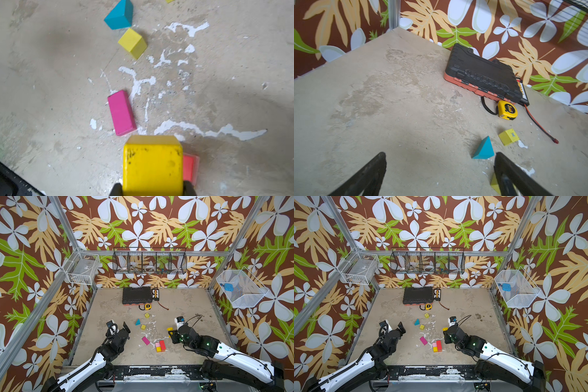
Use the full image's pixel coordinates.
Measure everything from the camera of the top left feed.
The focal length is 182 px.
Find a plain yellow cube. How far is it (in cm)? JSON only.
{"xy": [132, 42], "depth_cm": 28.0}
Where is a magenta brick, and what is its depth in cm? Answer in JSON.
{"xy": [122, 112], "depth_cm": 27.2}
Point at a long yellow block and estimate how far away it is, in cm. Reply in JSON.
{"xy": [152, 168], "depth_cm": 8.7}
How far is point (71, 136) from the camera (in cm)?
30.7
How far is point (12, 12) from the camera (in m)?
0.458
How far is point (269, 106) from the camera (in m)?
0.226
